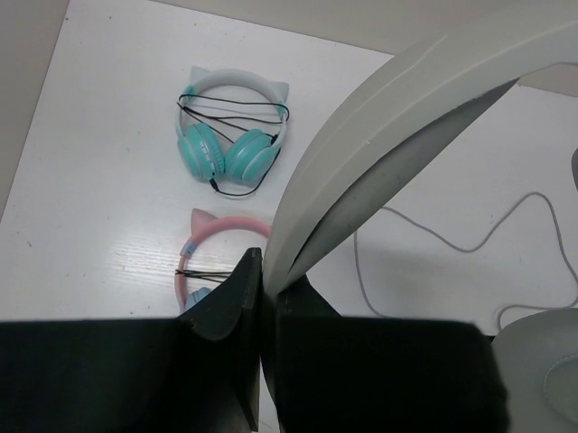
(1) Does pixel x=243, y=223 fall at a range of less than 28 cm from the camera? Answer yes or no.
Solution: No
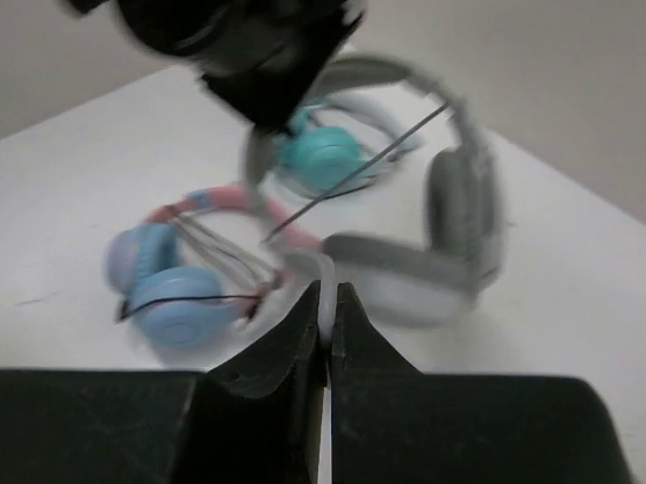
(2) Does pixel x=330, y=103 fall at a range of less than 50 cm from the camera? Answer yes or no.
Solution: No
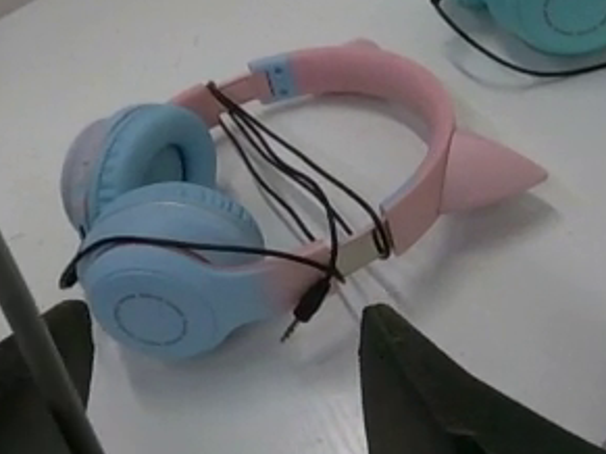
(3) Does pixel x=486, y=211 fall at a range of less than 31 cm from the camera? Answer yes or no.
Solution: No
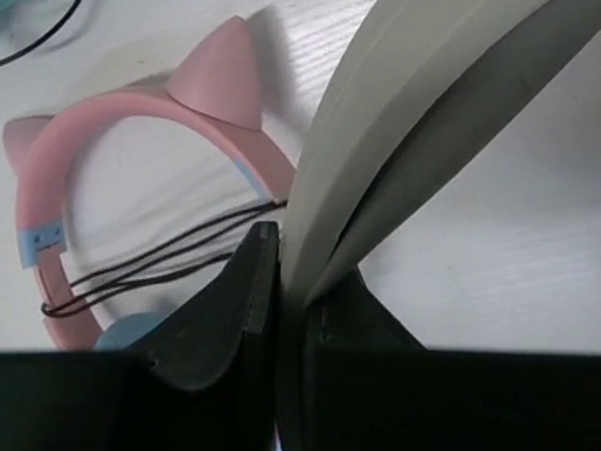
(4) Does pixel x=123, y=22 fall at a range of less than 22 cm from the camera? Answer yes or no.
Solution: No
